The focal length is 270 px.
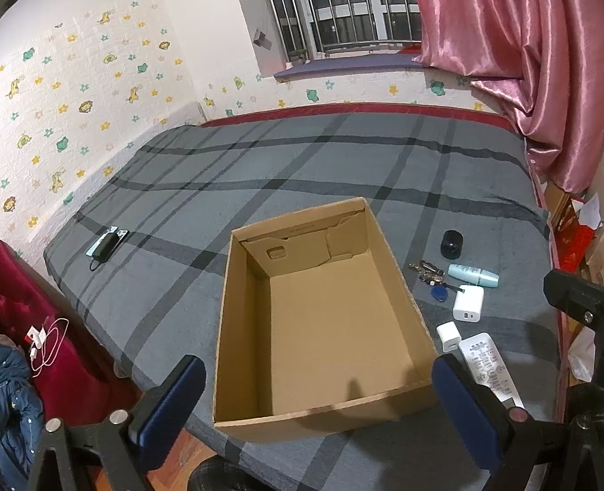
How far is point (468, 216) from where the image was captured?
485 millimetres

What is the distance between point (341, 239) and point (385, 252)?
12.8 centimetres

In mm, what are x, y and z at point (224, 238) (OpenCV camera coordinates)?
(-185, -19, 635)

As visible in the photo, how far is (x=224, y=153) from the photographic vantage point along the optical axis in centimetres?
109.2

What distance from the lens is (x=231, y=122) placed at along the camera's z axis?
5.643 ft

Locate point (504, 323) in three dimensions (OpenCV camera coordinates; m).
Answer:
(0.288, 0.102, 0.299)

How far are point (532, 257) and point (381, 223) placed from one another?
31.0 cm

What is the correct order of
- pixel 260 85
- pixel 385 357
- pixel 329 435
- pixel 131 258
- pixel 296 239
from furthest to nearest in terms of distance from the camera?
pixel 260 85
pixel 131 258
pixel 296 239
pixel 385 357
pixel 329 435

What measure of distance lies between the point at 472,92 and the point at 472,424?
1429 millimetres

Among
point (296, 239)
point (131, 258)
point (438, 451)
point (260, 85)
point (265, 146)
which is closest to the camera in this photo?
point (438, 451)

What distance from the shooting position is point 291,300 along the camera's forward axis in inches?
17.40

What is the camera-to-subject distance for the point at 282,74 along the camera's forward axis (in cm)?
140.5

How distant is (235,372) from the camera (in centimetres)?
29.2

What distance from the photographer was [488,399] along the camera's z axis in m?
0.06

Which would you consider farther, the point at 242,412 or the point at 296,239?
the point at 296,239

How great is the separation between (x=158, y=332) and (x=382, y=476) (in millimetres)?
459

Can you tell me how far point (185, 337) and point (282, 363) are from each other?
198mm

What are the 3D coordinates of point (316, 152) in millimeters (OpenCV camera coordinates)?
(45, -304, 857)

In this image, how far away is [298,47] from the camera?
5.321 ft

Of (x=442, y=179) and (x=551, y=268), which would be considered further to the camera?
(x=442, y=179)

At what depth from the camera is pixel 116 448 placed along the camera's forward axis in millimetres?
48

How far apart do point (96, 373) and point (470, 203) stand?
133.0 cm

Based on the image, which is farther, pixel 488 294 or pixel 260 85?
pixel 260 85
